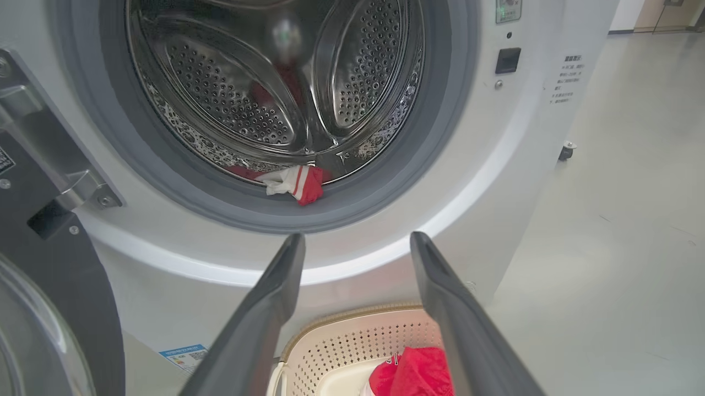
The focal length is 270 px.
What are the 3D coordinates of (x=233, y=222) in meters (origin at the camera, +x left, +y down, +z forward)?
(0.119, 0.032, 0.276)

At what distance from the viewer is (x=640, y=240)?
594 millimetres

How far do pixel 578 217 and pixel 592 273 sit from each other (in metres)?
0.184

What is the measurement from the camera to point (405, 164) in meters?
0.280

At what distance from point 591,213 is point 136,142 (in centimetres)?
92.0

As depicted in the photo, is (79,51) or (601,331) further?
(601,331)

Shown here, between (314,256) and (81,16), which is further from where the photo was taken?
(314,256)

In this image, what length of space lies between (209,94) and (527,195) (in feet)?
1.691

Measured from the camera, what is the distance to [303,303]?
355 millimetres

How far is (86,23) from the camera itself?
0.519 feet

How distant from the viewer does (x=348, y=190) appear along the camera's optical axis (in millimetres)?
314

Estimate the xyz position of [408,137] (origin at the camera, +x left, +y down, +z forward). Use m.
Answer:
(-0.062, -0.057, 0.286)

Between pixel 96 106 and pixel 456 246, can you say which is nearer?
pixel 96 106

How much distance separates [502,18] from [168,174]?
0.995ft

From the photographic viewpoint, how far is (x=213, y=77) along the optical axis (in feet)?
1.544

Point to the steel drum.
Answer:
(248, 99)

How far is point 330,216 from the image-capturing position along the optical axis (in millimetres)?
299

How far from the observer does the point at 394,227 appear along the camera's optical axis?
0.327 metres
